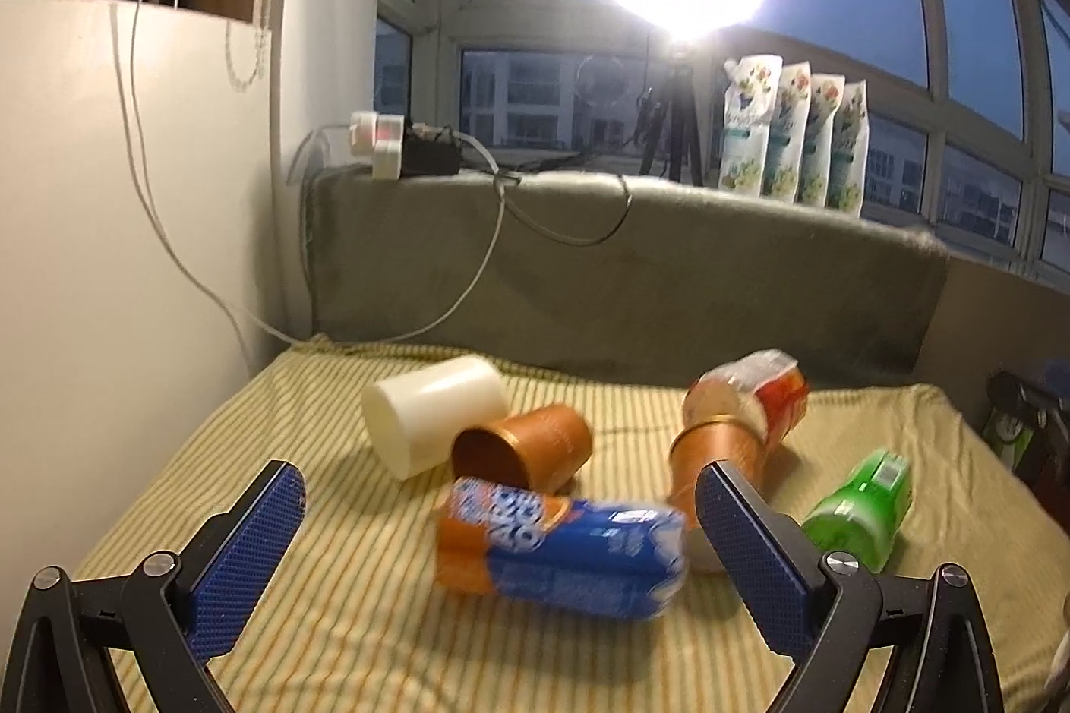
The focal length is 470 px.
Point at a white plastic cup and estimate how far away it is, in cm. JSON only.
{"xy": [415, 414], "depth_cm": 30.0}
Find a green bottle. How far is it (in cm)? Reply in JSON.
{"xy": [857, 521], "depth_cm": 18.9}
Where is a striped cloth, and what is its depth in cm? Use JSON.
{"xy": [372, 679], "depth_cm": 17.4}
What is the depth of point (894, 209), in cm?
106.3
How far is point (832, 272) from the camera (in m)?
0.445
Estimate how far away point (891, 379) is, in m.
0.468
